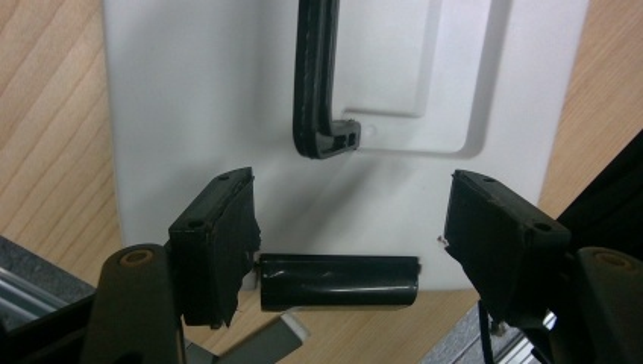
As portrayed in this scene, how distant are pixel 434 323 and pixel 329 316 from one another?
0.198ft

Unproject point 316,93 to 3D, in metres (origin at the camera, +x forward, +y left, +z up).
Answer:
(0.081, 0.001, 0.022)

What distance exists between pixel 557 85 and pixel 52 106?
0.21 m

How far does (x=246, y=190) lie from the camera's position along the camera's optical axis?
91 mm

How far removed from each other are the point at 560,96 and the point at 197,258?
14.9cm

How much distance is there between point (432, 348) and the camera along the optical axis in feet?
0.61

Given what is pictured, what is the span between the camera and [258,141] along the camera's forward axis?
126 mm

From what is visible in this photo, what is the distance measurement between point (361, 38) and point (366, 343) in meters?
0.15

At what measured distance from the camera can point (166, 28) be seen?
4.48 inches

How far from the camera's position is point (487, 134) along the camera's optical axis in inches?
5.33

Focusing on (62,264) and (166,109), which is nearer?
(166,109)

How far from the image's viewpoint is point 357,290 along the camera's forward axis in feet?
0.46

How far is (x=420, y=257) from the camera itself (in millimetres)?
145

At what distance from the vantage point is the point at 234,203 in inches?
3.26

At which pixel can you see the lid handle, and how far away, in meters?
[316,82], 0.081 meters

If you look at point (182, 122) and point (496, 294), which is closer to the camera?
point (496, 294)

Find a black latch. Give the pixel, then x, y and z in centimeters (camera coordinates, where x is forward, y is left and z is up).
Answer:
[338,282], at (13.9, -0.7, -4.3)

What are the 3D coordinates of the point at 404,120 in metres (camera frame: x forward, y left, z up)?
(0.132, -0.033, 0.025)

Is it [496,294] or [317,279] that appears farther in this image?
[317,279]
